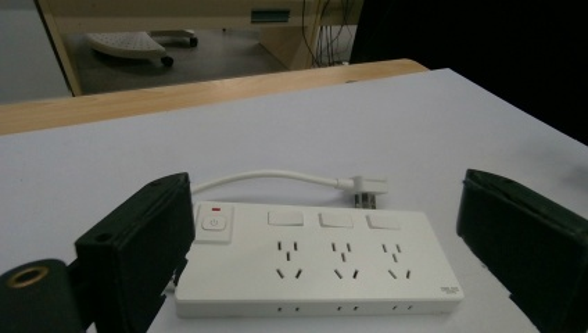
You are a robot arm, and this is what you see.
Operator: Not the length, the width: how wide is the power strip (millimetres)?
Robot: The power strip has a width of 88 mm.
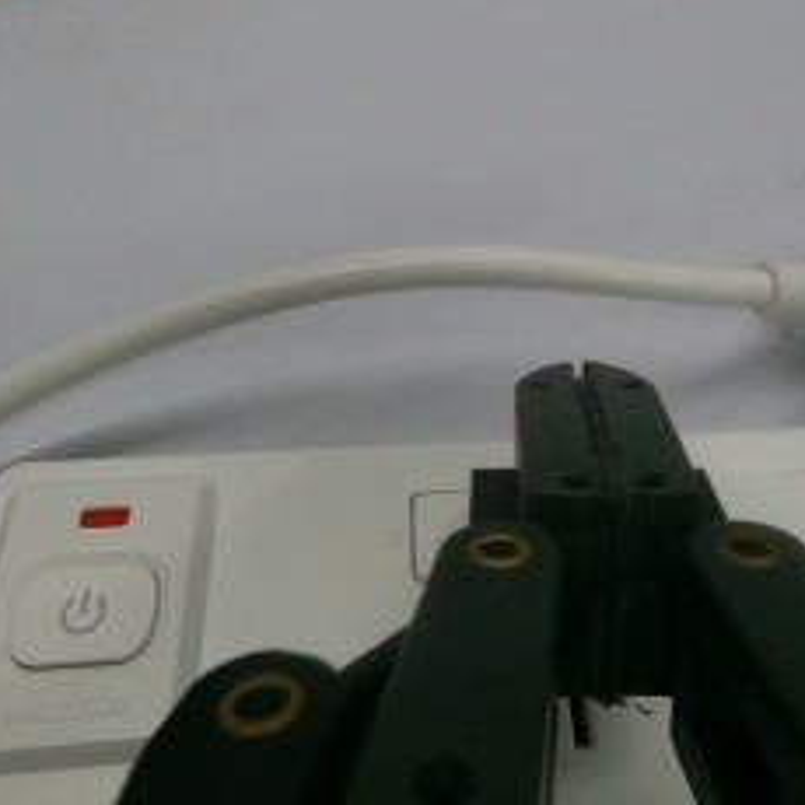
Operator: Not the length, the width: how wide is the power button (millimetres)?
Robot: The power button has a width of 18 mm.
